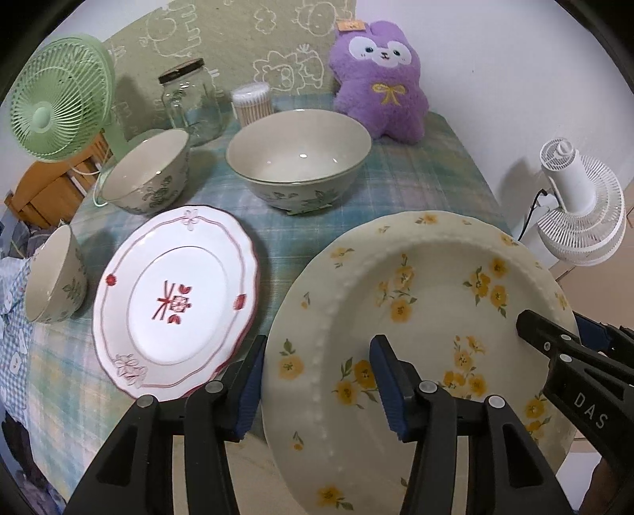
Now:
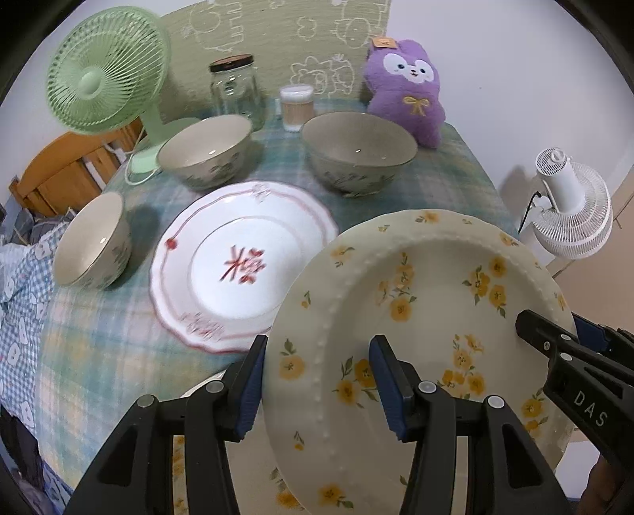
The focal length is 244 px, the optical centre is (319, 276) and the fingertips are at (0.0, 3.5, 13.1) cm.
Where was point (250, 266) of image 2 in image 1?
[178, 304]
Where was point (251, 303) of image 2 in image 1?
[177, 346]
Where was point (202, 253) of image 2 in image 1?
[139, 288]
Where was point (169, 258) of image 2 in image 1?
[109, 296]
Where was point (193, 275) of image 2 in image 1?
[131, 312]
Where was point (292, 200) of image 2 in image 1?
[219, 227]
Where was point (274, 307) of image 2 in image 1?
[198, 350]
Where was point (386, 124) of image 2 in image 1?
[337, 120]
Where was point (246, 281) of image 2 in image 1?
[173, 321]
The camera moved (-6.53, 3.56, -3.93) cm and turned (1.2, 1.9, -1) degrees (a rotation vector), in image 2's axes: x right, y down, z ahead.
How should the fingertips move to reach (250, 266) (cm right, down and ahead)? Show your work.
Match in image 1: (178, 304)
Lens distortion: too large to triangulate
Depth ≈ 22.0 cm
Right of the camera ≈ -6.4 cm
Down from the camera ≈ -0.9 cm
From the fingertips = (right, down, depth) - fingertips = (-6.4, -0.9, 22.0) - (0.0, 3.5, 13.1) = (-6.4, -4.4, 8.9) cm
Between the fingers? no
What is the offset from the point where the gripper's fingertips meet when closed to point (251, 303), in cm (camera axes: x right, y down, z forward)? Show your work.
Match in image 1: (177, 346)
Lens distortion: too large to triangulate
Depth ≈ 20.3 cm
Right of the camera ≈ -5.8 cm
Down from the camera ≈ 2.4 cm
From the fingertips = (right, down, depth) - fingertips = (-5.8, 2.4, 20.3) - (0.0, 3.5, 13.1) = (-5.8, -1.1, 7.2) cm
Between the fingers? no
